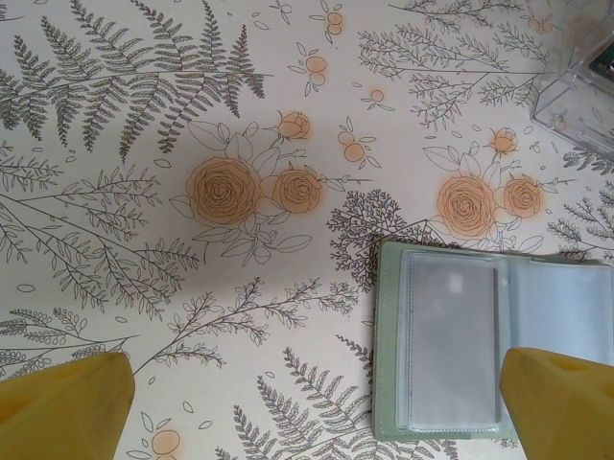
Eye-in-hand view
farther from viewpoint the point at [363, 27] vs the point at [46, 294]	The point at [363, 27].
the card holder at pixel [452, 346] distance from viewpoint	0.20m.
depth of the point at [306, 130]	0.22m.
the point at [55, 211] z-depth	0.19m.
